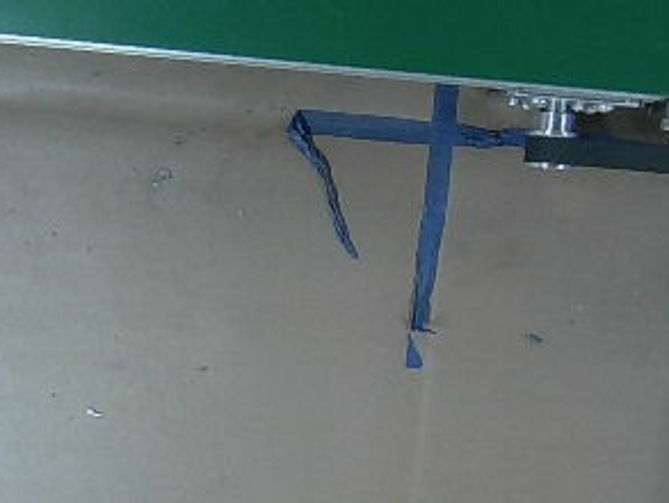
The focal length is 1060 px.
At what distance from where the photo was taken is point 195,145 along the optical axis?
458 millimetres

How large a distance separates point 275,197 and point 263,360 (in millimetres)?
71

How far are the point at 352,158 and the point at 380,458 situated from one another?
0.132m

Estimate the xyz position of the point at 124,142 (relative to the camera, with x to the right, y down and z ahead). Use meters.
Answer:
(-0.089, -0.046, 0.458)

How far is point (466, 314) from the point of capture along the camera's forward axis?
463 mm

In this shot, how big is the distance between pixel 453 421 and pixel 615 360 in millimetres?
76

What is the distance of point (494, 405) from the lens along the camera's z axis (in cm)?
46.6

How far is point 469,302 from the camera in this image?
0.463m

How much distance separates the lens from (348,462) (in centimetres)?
46.9

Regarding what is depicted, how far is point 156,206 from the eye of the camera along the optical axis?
1.510 ft

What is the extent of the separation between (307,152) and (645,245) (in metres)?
0.151

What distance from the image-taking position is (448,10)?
384mm

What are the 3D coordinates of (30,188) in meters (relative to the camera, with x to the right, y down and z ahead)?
(-0.130, -0.027, 0.460)

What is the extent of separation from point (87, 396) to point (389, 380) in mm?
134

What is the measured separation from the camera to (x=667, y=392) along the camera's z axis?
0.465m

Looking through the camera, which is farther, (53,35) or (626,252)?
(626,252)

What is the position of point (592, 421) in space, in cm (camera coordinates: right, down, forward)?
(11.5, 7.5, 46.7)

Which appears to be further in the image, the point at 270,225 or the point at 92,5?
the point at 270,225

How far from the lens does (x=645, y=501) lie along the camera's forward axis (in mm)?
469

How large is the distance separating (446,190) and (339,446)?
0.400 ft
